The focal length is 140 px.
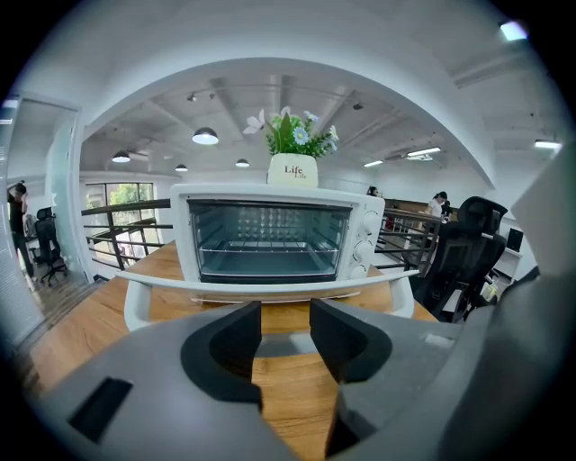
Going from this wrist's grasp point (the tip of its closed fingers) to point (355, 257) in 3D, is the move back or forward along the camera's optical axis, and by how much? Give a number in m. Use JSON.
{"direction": "forward", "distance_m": 0.166}

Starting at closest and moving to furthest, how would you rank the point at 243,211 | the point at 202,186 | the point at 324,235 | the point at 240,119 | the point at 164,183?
1. the point at 202,186
2. the point at 324,235
3. the point at 243,211
4. the point at 240,119
5. the point at 164,183

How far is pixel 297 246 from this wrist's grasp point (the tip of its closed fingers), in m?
0.365

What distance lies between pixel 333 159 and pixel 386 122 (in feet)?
7.511

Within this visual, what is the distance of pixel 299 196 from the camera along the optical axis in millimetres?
221

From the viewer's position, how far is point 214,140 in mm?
2378

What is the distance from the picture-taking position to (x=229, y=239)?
17.31 inches

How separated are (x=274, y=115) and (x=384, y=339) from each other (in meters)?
0.382

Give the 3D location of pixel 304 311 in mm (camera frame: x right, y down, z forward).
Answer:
(39, 185, 286)

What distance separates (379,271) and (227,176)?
595.4cm

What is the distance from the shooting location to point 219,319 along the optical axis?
0.068 meters

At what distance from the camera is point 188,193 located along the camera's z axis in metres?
0.190

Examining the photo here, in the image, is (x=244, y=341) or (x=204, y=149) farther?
(x=204, y=149)

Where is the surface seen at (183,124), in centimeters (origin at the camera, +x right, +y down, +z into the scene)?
(-308.5, -314.7, 278.9)

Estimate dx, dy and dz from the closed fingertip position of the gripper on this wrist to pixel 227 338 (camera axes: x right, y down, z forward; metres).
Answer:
(-0.043, 0.010, -0.047)

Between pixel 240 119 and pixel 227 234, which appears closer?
pixel 227 234

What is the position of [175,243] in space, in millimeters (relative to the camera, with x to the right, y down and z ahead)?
(-578, 65, 580)

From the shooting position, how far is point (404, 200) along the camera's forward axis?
396.0 cm

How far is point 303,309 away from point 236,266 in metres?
0.186

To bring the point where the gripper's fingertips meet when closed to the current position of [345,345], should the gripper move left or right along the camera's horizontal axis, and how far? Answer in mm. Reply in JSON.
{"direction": "right", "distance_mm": 26}

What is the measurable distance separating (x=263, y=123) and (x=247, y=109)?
4236mm

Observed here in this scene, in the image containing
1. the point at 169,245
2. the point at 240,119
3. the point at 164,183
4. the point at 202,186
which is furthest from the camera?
the point at 164,183

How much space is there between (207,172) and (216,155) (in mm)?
975

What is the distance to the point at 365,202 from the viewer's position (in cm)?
24.3

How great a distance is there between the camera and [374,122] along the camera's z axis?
2722 millimetres

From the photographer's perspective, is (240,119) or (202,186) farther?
(240,119)

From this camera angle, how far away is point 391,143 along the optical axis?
134.38 inches
